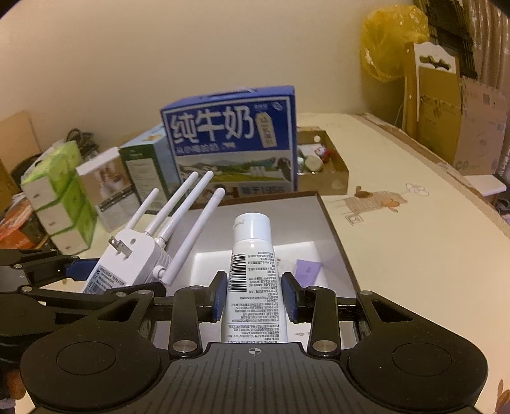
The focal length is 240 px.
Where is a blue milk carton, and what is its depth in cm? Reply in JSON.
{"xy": [233, 140], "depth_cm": 37.7}
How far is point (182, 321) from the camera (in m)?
0.070
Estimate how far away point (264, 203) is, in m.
0.407
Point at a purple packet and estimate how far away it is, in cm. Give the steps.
Position in the image: (308, 270)
Opposite edges: (295, 269), (317, 276)
Apparent size = sqrt((317 - 295)**2 + (276 - 269)**2) = 23 px
Actual size ~ 3.9 cm
Distance from the camera = focal length * actual size / apparent size = 240 * 3.9 / 23 = 40.7 cm
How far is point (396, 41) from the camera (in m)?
0.689
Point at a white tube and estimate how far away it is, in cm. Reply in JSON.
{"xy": [253, 280], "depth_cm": 13.2}
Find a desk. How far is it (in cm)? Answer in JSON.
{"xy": [398, 242], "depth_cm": 43.0}
